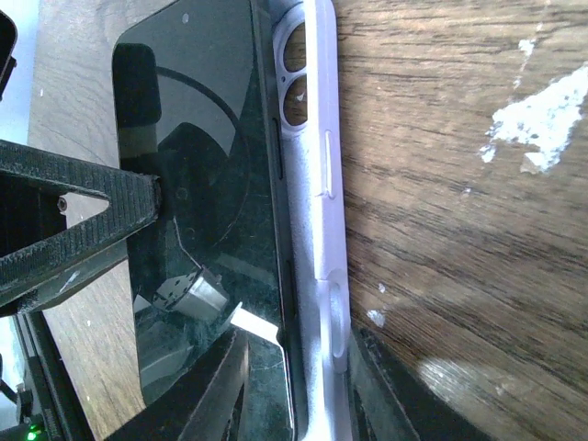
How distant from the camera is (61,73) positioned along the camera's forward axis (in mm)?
321

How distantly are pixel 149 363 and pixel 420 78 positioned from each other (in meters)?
0.14

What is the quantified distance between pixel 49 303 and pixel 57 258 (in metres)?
0.05

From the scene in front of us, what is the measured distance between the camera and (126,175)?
0.13 metres

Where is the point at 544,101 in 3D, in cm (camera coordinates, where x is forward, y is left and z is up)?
(7.0, -4.9, 2.3)

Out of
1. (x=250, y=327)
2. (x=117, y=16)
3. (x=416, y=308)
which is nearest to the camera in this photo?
(x=416, y=308)

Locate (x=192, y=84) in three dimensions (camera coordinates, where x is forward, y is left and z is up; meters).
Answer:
(0.120, 0.034, 0.046)

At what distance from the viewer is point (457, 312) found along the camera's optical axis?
0.264ft

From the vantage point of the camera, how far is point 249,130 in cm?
10.7

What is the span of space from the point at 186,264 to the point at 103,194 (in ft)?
0.12

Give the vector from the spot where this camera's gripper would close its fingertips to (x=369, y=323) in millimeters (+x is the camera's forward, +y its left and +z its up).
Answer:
(1, -19, 7)

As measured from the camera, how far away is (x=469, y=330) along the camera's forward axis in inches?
3.10

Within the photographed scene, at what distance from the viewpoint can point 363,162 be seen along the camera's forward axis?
0.10 metres

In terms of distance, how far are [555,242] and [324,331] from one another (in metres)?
0.06

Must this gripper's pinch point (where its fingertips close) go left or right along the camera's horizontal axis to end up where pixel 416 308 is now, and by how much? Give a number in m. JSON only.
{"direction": "right", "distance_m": 0.029}

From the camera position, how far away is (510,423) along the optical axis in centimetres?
7.3

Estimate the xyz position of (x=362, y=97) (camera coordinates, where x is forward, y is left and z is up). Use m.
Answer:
(0.099, -0.019, 0.034)

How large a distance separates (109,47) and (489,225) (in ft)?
0.84

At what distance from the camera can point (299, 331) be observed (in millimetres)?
104

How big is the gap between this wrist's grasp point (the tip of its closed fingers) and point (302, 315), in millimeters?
12

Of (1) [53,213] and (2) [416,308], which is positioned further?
(1) [53,213]

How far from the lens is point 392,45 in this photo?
0.09 meters

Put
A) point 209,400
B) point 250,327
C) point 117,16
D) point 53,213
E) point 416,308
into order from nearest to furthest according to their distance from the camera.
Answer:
1. point 209,400
2. point 416,308
3. point 250,327
4. point 53,213
5. point 117,16

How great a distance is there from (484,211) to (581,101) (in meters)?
0.03

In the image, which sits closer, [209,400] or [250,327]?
[209,400]

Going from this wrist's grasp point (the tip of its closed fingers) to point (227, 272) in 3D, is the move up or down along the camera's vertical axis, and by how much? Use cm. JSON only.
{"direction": "up", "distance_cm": 1.8}
